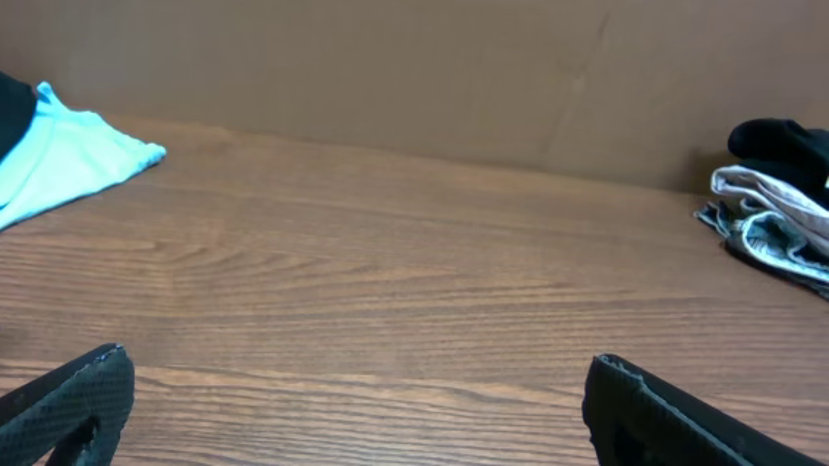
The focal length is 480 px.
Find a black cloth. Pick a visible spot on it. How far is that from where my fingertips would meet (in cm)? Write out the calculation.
Where the fingertips would meet: pixel (357, 371), depth ≈ 9.5 cm
Black cloth: pixel (781, 150), depth ≈ 57.6 cm
Ahead = object depth − fingertip depth = 57.6 − 9.5 = 48.1 cm
Right of the fingertips ≈ 51.4 cm
Down from the fingertips ≈ -9.9 cm
Distance = √(ahead² + right² + down²) = √(48.1² + 51.4² + (-9.9)²) = 71.1 cm
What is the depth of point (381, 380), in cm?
30.4
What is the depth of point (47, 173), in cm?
41.5
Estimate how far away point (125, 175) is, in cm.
44.1
